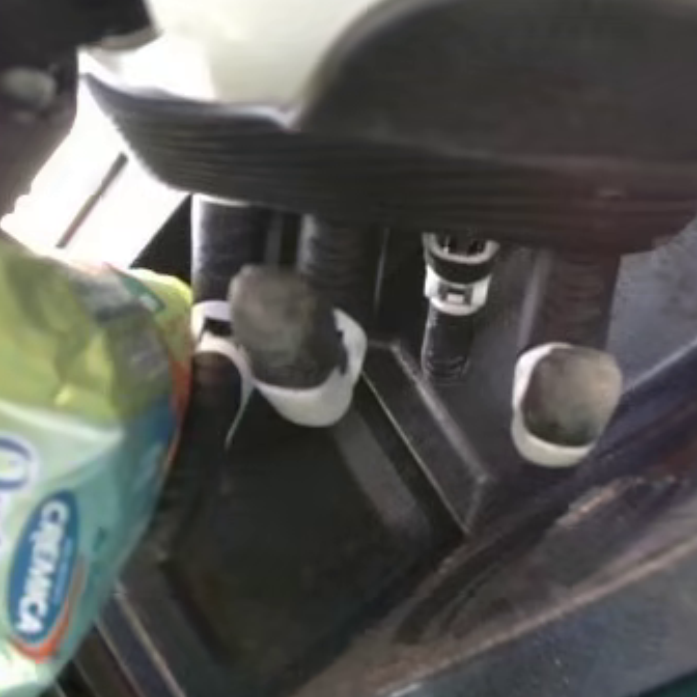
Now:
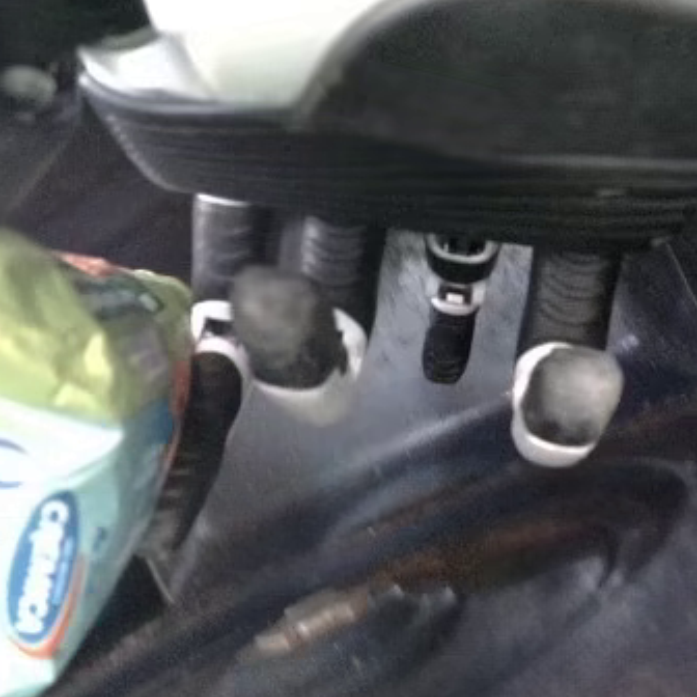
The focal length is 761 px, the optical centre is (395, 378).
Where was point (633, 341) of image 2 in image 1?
out of view
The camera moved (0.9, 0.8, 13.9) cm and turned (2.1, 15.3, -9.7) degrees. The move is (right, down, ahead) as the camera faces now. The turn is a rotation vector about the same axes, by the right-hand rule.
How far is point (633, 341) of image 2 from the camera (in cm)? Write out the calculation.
Match in image 1: out of view, so can't triangulate
Depth by eye ~ 31.8 cm
